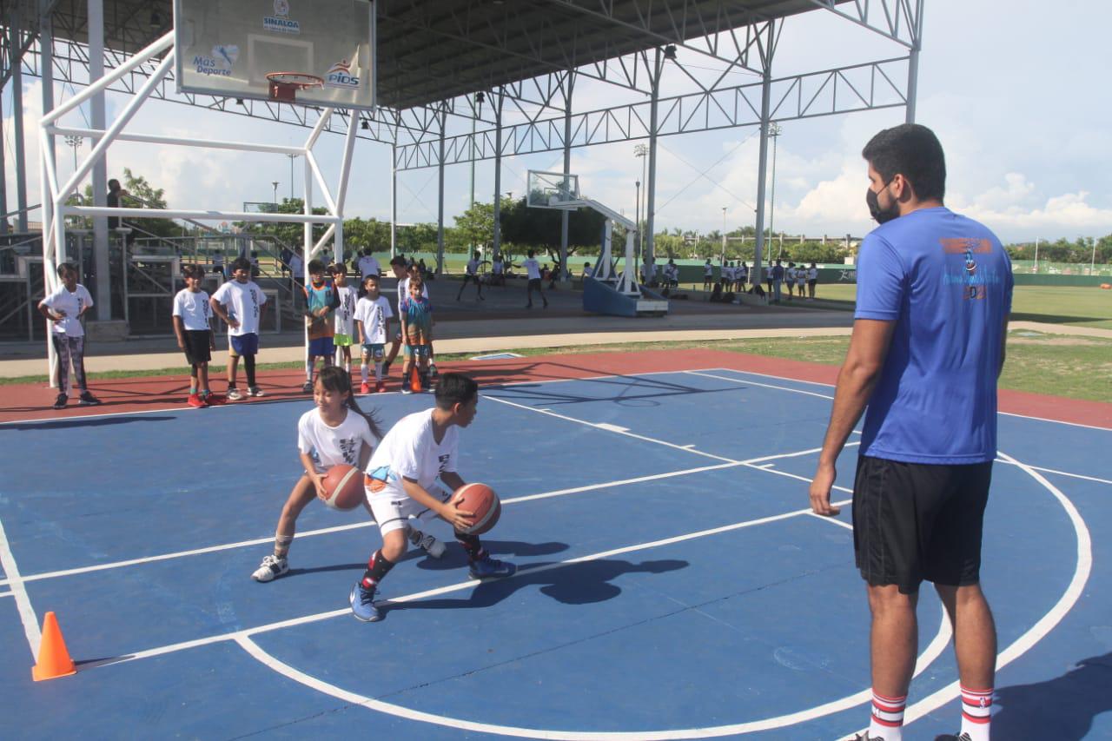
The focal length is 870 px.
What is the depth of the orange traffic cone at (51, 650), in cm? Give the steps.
Edges: (45, 612), (60, 677)
Real size ≈ 34.0 cm
Size in pixels = √((60 − 45)² + (677 − 612)²) = 67 px
Depth = focal length × real size / size in pixels = 870 × 34.0 / 67 = 441.5 cm
